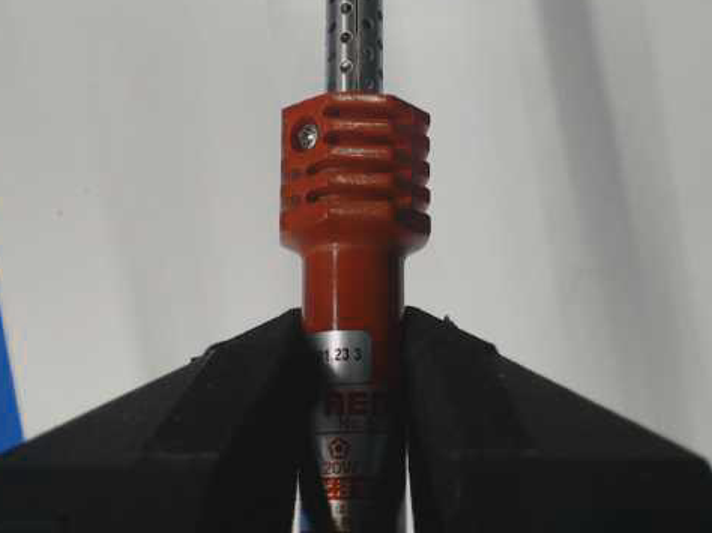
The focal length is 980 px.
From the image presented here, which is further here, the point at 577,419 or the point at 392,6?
the point at 392,6

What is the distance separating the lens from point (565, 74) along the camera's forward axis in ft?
0.793

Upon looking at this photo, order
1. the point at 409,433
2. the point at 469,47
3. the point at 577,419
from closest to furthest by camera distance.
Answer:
the point at 577,419
the point at 409,433
the point at 469,47

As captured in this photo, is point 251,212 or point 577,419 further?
point 251,212

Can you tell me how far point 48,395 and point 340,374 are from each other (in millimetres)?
129

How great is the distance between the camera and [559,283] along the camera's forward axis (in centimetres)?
24.3

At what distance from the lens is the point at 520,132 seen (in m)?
0.242

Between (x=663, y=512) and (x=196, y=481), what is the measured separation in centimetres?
3.7

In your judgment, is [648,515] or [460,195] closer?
[648,515]

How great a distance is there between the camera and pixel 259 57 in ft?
0.800

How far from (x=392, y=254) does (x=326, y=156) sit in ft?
0.060

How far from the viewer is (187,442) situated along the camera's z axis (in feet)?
0.289

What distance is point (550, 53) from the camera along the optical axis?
0.242 metres

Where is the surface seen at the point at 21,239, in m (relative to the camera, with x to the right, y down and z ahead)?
(-0.084, -0.007, 0.247)

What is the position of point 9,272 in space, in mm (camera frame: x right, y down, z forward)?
(-88, 2, 248)

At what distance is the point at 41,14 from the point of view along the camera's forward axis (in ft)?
0.803

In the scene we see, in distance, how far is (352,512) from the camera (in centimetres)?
14.2

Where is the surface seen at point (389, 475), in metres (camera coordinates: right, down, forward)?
(0.005, 0.031, 0.145)

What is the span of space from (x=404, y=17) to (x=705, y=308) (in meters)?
0.104

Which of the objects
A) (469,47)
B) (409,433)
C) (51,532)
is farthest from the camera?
(469,47)

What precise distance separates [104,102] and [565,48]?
0.115 meters

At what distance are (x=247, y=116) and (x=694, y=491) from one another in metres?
0.183

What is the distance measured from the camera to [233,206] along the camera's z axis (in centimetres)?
24.5
